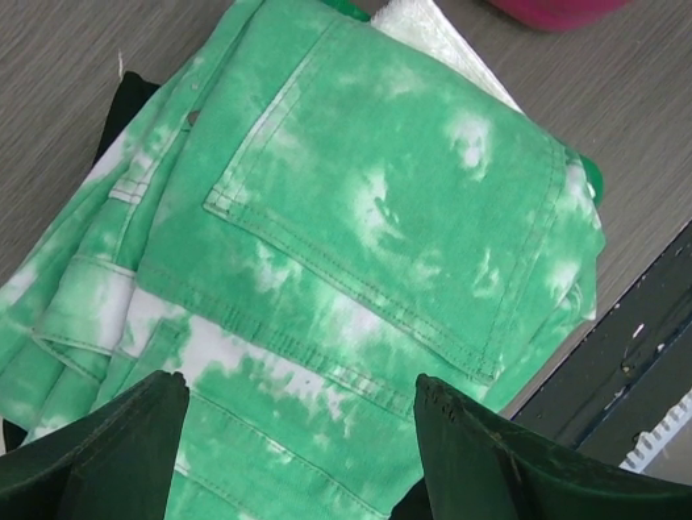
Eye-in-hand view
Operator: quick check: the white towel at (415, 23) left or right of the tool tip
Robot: Right
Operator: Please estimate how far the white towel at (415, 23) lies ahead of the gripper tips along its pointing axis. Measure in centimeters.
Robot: ~20.6 cm
